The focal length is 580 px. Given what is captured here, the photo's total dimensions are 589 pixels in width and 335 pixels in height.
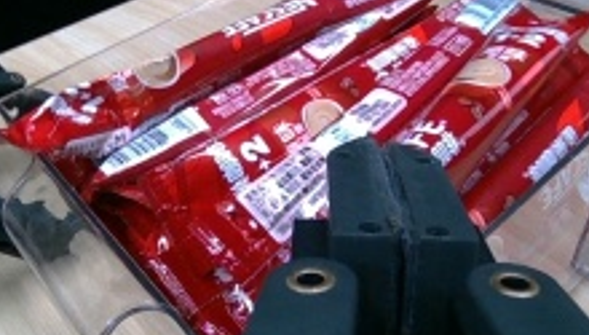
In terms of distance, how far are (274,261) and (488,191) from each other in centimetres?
5.4

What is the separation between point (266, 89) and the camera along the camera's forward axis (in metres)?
0.184

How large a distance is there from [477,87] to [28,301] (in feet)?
0.679

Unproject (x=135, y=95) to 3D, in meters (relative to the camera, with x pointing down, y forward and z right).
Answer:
(-0.021, 0.174, -0.046)

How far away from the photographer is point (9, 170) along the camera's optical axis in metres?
0.327

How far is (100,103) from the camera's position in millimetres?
175

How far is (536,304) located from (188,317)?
91mm

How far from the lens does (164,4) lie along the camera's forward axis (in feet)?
1.493

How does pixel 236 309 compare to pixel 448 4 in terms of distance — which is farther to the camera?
pixel 448 4

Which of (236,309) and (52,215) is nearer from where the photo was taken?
(236,309)

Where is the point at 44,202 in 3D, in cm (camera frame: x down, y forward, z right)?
(0.9, 16.1, -6.7)

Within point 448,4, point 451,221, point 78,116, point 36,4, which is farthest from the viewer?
point 36,4

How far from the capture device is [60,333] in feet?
0.788

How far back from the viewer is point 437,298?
0.076 metres

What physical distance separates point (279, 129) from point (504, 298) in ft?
0.301

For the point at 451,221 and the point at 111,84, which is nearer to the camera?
the point at 451,221

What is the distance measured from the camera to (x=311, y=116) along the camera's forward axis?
15.4 cm

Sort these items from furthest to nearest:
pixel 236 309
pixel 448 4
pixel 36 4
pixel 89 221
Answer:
1. pixel 36 4
2. pixel 448 4
3. pixel 89 221
4. pixel 236 309

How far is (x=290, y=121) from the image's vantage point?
15.2 centimetres

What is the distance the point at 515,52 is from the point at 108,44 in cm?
32.1

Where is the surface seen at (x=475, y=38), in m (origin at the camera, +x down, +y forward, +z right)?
(-0.039, 0.175, 0.055)

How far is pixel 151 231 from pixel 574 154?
113 millimetres

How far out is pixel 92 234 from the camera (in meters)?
0.148
